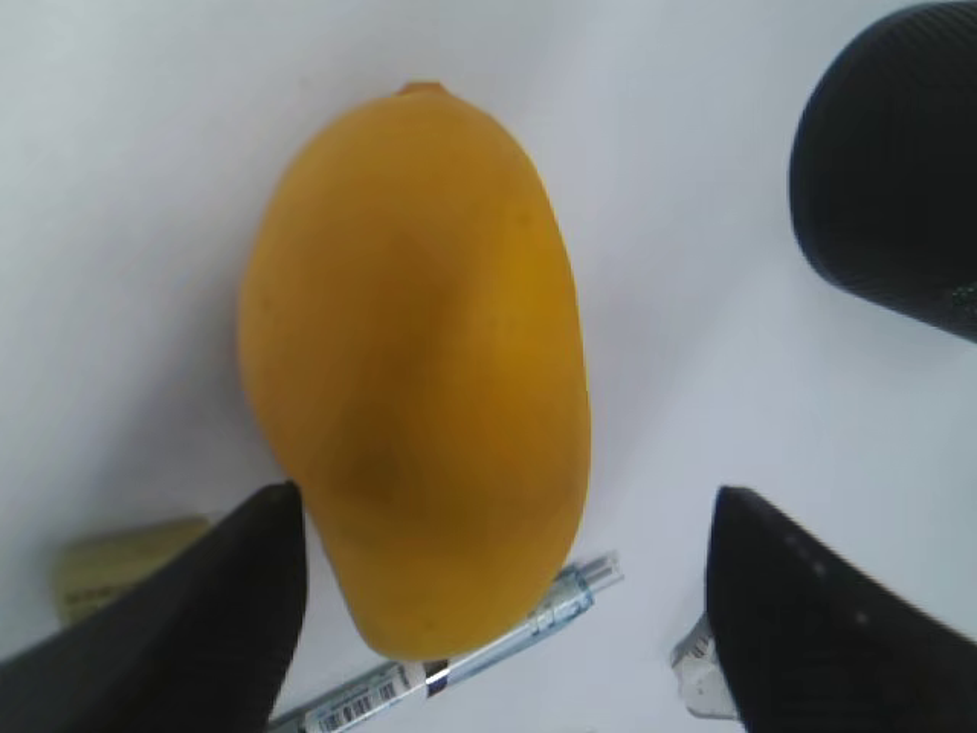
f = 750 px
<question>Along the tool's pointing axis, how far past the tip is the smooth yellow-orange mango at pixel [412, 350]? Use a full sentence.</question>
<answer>In the pointing direction, the distance still to close between the jaws and the smooth yellow-orange mango at pixel [412, 350] is 1.5cm.</answer>
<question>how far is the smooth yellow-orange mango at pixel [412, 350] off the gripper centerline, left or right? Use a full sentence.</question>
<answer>The left/right gap between the gripper fingers and the smooth yellow-orange mango at pixel [412, 350] measures 1.5cm to the left.</answer>
